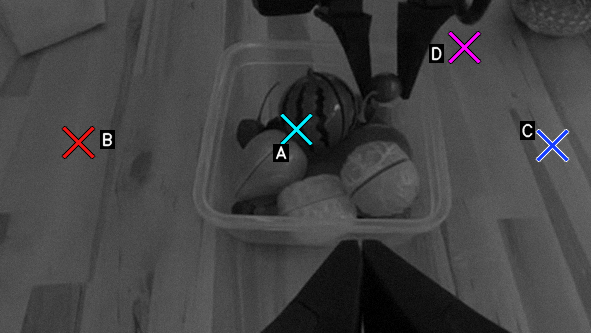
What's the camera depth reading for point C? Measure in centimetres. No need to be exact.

40

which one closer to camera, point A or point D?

point A

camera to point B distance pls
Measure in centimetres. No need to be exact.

42

